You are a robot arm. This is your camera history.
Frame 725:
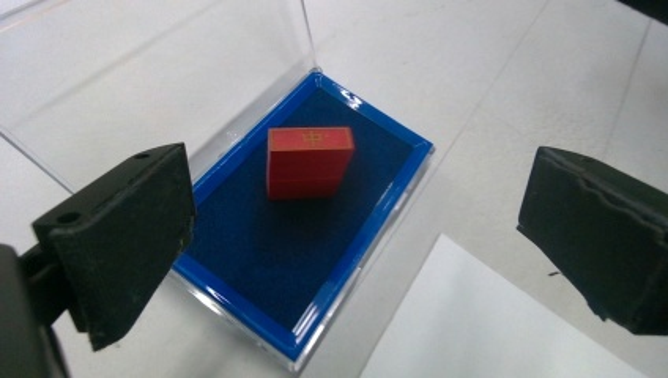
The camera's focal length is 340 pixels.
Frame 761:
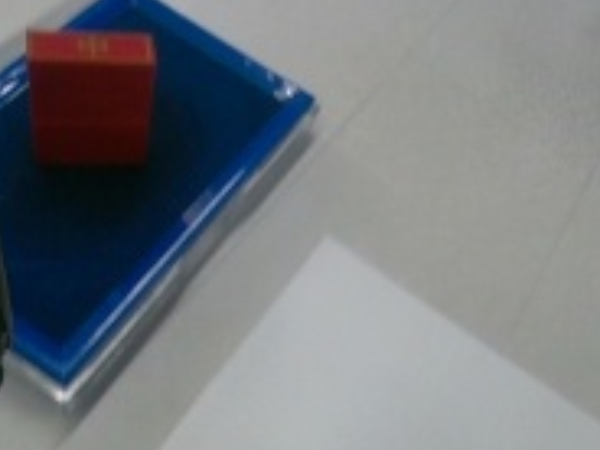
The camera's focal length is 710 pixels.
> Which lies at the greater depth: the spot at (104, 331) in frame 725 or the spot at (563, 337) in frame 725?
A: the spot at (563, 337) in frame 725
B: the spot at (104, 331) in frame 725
A
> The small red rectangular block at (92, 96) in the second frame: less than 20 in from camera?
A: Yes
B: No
A
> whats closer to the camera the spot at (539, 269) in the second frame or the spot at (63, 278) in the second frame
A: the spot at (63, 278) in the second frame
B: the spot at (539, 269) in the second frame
A
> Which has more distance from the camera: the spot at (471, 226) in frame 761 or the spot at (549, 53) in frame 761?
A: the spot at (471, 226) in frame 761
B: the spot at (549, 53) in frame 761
B
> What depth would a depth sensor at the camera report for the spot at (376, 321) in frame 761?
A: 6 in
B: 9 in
B
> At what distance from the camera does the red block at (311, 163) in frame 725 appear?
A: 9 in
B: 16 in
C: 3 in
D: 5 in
D
